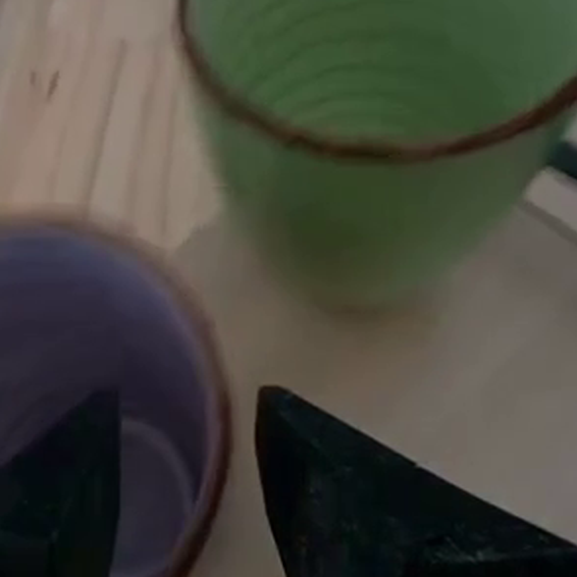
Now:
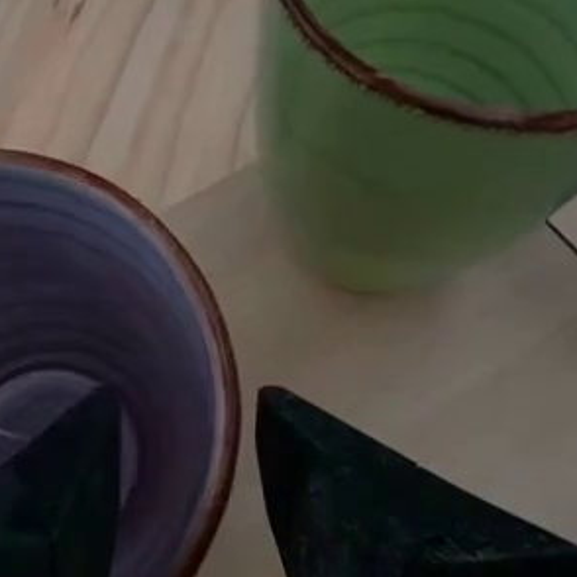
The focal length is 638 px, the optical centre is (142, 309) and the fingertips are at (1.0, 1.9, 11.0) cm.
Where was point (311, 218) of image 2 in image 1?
[284, 255]
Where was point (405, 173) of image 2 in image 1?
[351, 207]
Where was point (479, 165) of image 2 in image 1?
[417, 188]
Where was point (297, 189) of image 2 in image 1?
[264, 233]
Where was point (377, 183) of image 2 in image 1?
[330, 219]
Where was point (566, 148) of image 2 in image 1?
[494, 156]
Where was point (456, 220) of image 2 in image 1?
[414, 237]
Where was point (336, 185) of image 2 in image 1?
[295, 226]
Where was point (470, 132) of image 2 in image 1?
[393, 167]
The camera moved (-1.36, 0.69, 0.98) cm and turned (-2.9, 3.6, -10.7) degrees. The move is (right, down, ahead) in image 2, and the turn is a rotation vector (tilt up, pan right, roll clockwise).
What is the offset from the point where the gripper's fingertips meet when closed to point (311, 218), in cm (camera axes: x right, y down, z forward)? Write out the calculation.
Match in image 1: (284, 255)
Lens distortion: small
Corrected for the turn = (284, 255) rotated by (2.9, -3.6, 10.7) degrees = (254, 247)
Parallax in x = 254 − 311 = -57 px
Pixels from centre = 254 − 142 = 112 px
Depth = (focal length × move right − pixels from centre × move ahead) / parallax = (638 × (-1.36) − 112 × 0.98) / (-57) = (-867.68 − 109.76) / (-57) = -977.44 / (-57) = 17.1 cm
Right of the camera = (x − centre x) × depth / focal length = (311 − 142) × 17.1 / 638 = 4.5 cm
Down from the camera = (y − centre y) × depth / focal length = (218 − 309) × 17.1 / 638 = -2.4 cm
Offset = (right, down, depth) − fingertips = (4.5, -2.4, 17.1) − (1.0, 1.9, 11.0) = (3.5, -4.3, 6.1) cm
Between the fingers? no
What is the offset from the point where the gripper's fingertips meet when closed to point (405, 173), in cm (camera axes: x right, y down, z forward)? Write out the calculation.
Match in image 1: (351, 207)
Lens distortion: small
Corrected for the turn = (351, 207) rotated by (2.9, -3.6, 10.7) degrees = (327, 213)
Parallax in x = 327 − 405 = -78 px
Pixels from centre = 327 − 142 = 185 px
Depth = (focal length × move right − pixels from centre × move ahead) / parallax = (638 × (-1.36) − 185 × 0.98) / (-78) = (-867.68 − 181.3) / (-78) = -1048.98 / (-78) = 13.4 cm
Right of the camera = (x − centre x) × depth / focal length = (405 − 142) × 13.4 / 638 = 5.5 cm
Down from the camera = (y − centre y) × depth / focal length = (173 − 309) × 13.4 / 638 = -2.9 cm
Offset = (right, down, depth) − fingertips = (5.5, -2.9, 13.4) − (1.0, 1.9, 11.0) = (4.5, -4.8, 2.4) cm
Between the fingers? no
